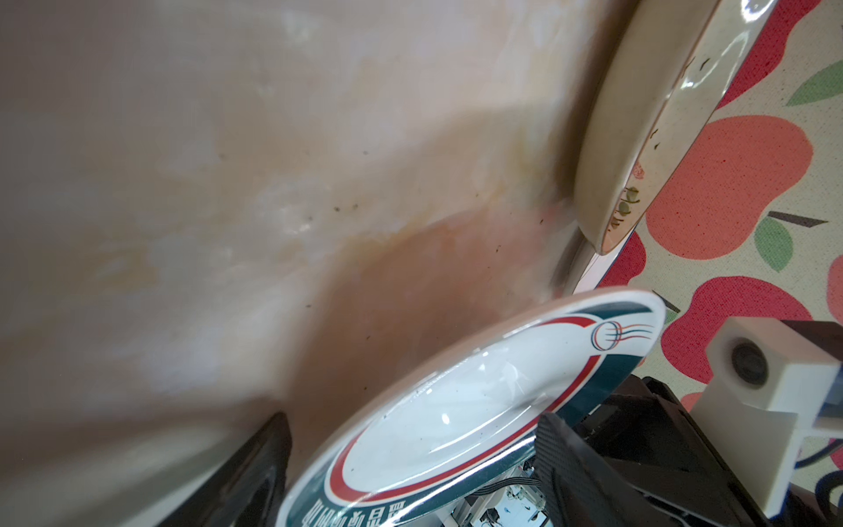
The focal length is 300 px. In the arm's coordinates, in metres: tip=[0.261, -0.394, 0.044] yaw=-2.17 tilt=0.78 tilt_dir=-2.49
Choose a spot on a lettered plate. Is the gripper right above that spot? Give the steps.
Lettered plate: pixel (443, 432)
Going straight down, the gripper lands at: (357, 363)
Offset right in the picture: about 0.022 m
Offset up in the picture: about -0.049 m
Picture right, in the arm's axes = (cos(yaw), sin(yaw)) = (cos(-2.17), sin(-2.17)) = (-0.564, -0.826)
Picture up, in the arm's axes = (-sin(yaw), cos(yaw)) = (0.826, -0.564)
Move = offset right * picture right + offset up * picture up = 0.022 * (-0.564, -0.826) + (-0.049) * (0.826, -0.564) = (-0.053, 0.009) m
Target = tip + move = (0.261, -0.394) + (-0.053, 0.009) = (0.208, -0.385) m
Length of the move = sqrt((-0.053)^2 + 0.009^2) = 0.054 m
Lined up (within 0.02 m)? 0.054 >= 0.02, so no
